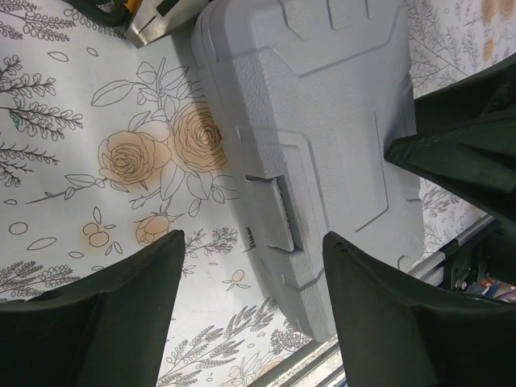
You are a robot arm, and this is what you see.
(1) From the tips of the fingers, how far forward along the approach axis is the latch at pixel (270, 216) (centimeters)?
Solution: 1.3
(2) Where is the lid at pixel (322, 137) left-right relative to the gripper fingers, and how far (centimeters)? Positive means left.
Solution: -3.4
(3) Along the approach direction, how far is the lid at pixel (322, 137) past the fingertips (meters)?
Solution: 0.038
